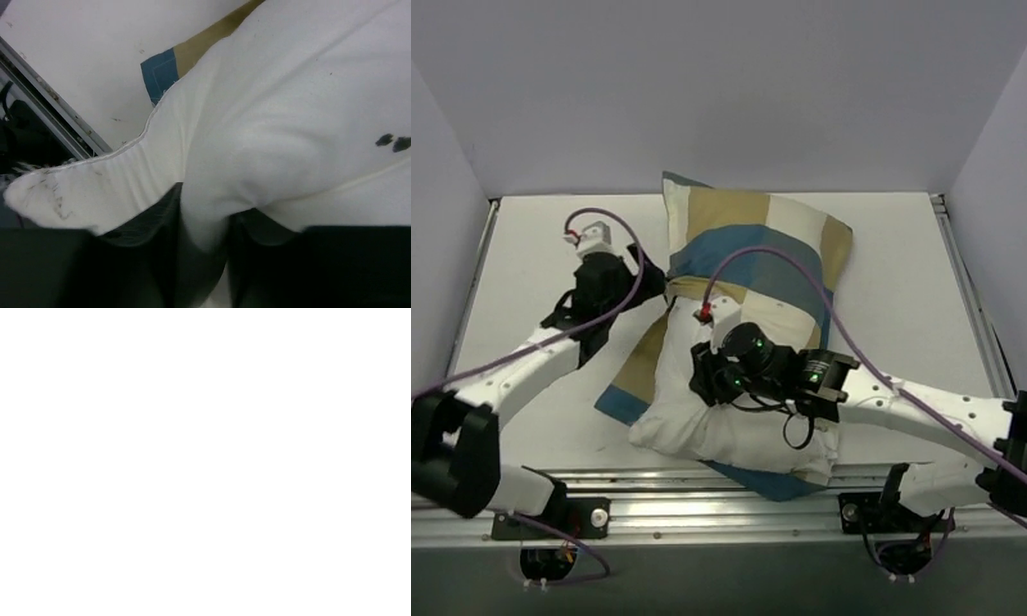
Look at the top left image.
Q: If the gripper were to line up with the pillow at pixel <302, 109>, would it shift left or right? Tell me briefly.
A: From the hand's current position, the pillow at pixel <302, 109> is to the right.
